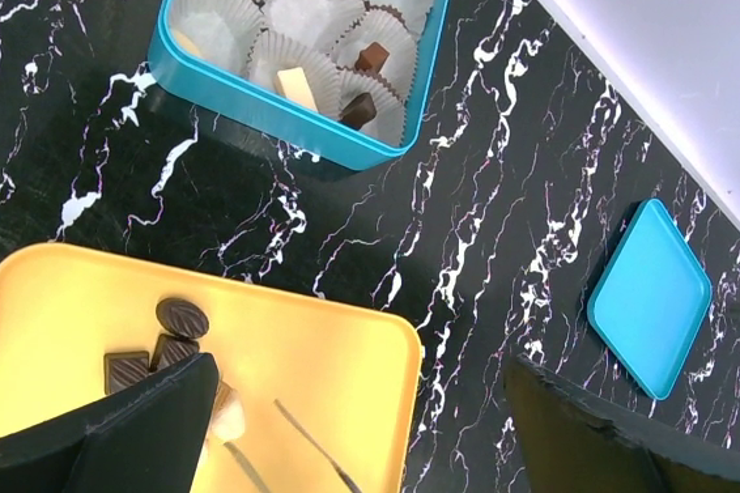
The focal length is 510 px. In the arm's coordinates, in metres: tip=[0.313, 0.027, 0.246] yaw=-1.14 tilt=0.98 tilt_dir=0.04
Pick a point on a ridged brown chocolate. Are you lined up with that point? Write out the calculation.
Ridged brown chocolate: at (179, 317)
Spot straight below the gripper: (198, 331)
Gap right in the picture ≈ -0.012 m
Gap up in the picture ≈ 0.010 m
Picture right, in the arm's axes = (cos(yaw), sin(yaw)) = (cos(-1.14), sin(-1.14)) = (0.418, -0.909)
Picture up, in the arm's axes = (-sin(yaw), cos(yaw)) = (0.909, 0.418)
Move = gap right × picture right + gap up × picture up = -0.012 × (0.418, -0.909) + 0.010 × (0.909, 0.418) = (0.004, 0.015) m
Target = tip + move = (0.313, 0.027) + (0.004, 0.015) = (0.317, 0.042) m
Distance to move = √(0.004² + 0.015²) = 0.016 m
Lined up (within 0.02 m)? 0.016 < 0.02, so yes
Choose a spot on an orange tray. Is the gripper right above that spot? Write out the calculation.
Orange tray: at (64, 304)
Spot straight below the gripper: (198, 331)
Gap right in the picture ≈ -0.079 m
Gap up in the picture ≈ 0.018 m
Picture right, in the arm's axes = (cos(yaw), sin(yaw)) = (cos(-1.14), sin(-1.14)) = (0.418, -0.909)
Picture up, in the arm's axes = (-sin(yaw), cos(yaw)) = (0.909, 0.418)
Move = gap right × picture right + gap up × picture up = -0.079 × (0.418, -0.909) + 0.018 × (0.909, 0.418) = (-0.017, 0.079) m
Target = tip + move = (0.313, 0.027) + (-0.017, 0.079) = (0.296, 0.106) m
Distance to move = √((-0.017)² + 0.079²) = 0.081 m
Lined up (within 0.02 m)? 0.081 ≥ 0.02, so no
